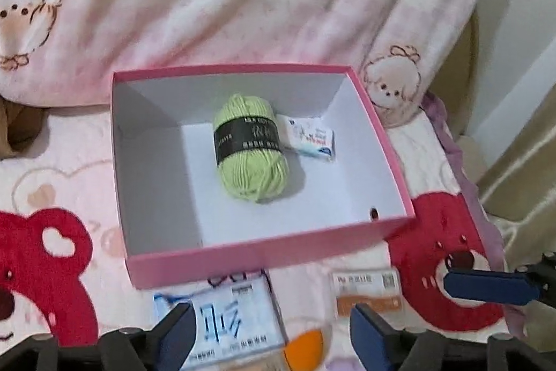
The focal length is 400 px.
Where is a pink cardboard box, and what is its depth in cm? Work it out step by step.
Position in the image: (185, 229)
Edges: (116, 183), (390, 143)
Span in the image = √((390 - 116)² + (183 - 143)²) = 277 px
Real span ≈ 30.6 cm
Distance from the camera = focal length × real span / span in the image = 400 × 30.6 / 277 = 44.2 cm
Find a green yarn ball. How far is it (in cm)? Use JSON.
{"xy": [254, 176], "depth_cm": 41.8}
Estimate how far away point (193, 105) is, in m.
0.449
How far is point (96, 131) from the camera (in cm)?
45.0
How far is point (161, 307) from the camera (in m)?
0.383
